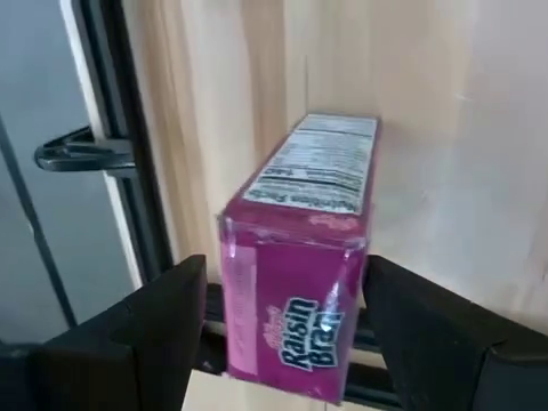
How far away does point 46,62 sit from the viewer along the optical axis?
1.082 metres

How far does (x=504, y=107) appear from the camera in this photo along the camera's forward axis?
17.0 cm

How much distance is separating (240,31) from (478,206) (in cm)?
15.0

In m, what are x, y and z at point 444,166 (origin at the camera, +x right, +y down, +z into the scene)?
(0.085, -0.020, 0.188)

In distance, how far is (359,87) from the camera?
182mm

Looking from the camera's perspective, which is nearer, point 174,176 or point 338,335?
point 338,335

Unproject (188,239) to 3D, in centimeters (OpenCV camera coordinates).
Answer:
(-5.9, 2.3, 25.4)

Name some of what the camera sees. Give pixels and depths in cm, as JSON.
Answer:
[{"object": "pink Raisin Bran box", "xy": [301, 268], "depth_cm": 9.0}]

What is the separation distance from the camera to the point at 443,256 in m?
0.209

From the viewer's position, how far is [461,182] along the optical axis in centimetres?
18.9

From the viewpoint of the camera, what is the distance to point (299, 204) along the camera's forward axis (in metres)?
0.098

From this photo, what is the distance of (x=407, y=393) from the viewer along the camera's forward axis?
0.272 ft

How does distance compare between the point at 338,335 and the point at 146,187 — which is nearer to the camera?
the point at 338,335

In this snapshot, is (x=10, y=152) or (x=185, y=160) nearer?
(x=185, y=160)

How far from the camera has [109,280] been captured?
142.1 cm

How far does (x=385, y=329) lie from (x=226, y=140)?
150 mm

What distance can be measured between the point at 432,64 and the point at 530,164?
6.6 centimetres

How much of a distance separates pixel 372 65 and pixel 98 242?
1.374 metres
